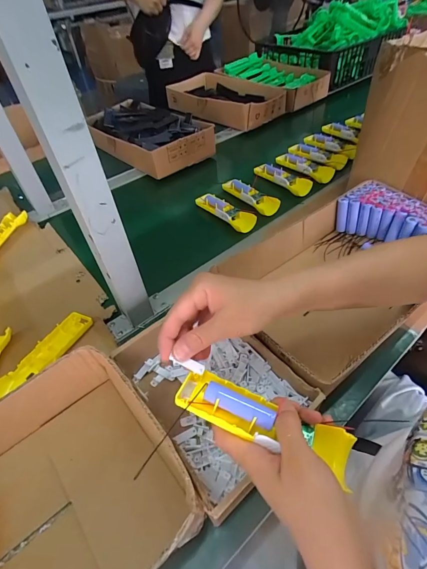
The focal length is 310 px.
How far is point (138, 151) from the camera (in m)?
0.849
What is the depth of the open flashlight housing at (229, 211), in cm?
68.7
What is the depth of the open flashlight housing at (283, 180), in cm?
76.6
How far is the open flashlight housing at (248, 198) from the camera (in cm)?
72.3
